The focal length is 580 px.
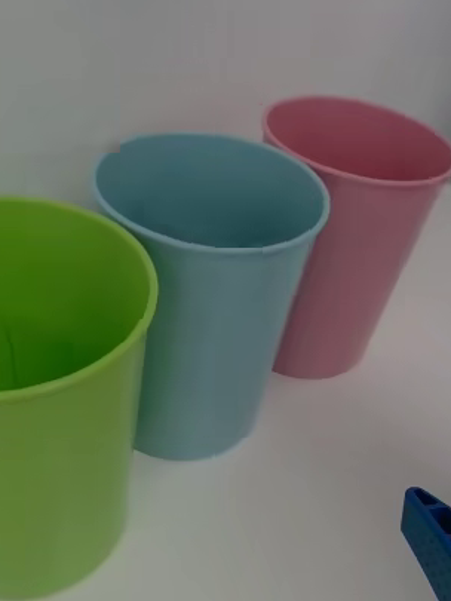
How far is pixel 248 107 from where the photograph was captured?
631 mm

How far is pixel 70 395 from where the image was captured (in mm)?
254

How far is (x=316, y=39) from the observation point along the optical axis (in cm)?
64.8

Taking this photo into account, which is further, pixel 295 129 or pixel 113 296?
pixel 295 129

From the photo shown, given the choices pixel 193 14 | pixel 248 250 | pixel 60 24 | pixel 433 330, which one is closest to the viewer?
pixel 248 250

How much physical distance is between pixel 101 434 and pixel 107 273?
0.11 metres

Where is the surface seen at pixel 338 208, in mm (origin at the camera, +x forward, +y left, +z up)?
(460, -86, 70)

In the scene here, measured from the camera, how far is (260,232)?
502mm

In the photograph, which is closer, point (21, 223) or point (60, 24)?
point (21, 223)

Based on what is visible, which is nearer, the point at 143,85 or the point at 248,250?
the point at 248,250

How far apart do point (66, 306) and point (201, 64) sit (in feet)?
0.93

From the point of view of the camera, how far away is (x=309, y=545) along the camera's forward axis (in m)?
0.43

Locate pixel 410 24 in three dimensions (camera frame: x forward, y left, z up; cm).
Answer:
(76.0, -22.7, 34.0)

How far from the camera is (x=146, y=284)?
313mm

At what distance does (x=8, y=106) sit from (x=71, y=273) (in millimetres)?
154

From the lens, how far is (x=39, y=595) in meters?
0.37

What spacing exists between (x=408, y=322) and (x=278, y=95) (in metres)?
0.29

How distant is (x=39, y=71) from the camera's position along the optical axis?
442 mm

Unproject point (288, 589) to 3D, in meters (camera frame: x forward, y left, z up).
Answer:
(0.406, -0.045, -0.208)

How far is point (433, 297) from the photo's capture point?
2.336 feet

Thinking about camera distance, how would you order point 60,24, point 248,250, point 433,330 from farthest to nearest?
point 433,330, point 60,24, point 248,250

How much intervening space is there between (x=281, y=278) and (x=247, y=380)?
0.10m

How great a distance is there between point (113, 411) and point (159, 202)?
0.24m
